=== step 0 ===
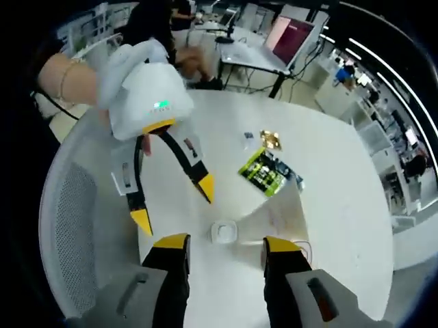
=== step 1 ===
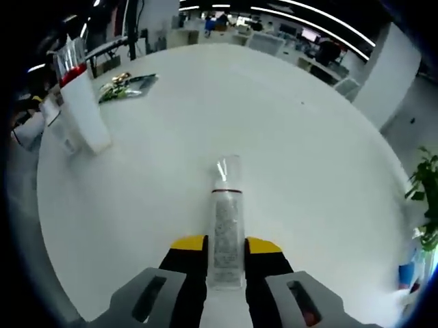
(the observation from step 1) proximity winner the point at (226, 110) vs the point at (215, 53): The point at (226, 110)
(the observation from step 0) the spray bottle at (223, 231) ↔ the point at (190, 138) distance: 11.4 cm
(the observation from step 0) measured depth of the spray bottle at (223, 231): 15.4 cm
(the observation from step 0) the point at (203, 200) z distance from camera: 28.7 cm
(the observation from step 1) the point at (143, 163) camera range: 15.3 cm
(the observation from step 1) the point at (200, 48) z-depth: 51.4 cm
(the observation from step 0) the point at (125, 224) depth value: 22.4 cm
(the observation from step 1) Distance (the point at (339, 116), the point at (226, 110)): 37.8 cm
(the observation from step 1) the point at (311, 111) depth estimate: 29.3 cm
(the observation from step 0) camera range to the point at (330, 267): 25.2 cm
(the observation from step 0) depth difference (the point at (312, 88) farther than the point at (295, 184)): 260.5 cm
